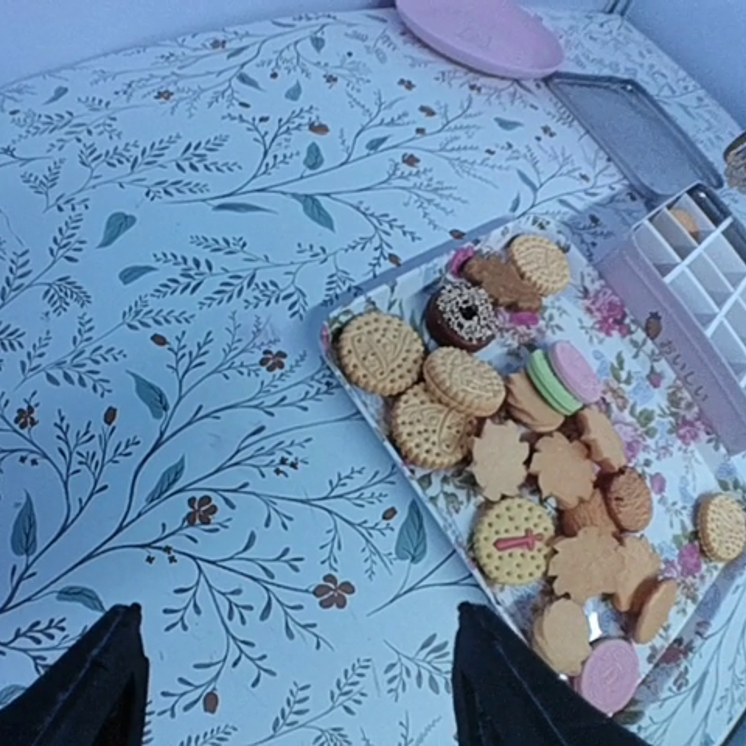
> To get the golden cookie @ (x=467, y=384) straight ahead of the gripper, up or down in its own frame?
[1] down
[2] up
1
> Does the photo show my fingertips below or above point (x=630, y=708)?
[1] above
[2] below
1
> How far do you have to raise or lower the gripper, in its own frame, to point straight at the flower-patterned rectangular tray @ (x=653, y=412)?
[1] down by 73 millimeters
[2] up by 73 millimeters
1
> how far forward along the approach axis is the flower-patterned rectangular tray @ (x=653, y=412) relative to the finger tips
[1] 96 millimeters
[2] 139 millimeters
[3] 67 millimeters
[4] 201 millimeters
4
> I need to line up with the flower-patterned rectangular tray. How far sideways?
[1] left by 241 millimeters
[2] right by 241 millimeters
2
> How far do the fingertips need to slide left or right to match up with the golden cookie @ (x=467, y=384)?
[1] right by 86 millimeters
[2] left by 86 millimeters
1
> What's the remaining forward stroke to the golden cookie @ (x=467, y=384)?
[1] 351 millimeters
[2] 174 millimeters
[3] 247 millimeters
2
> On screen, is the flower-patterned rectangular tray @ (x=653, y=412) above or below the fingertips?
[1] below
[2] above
2
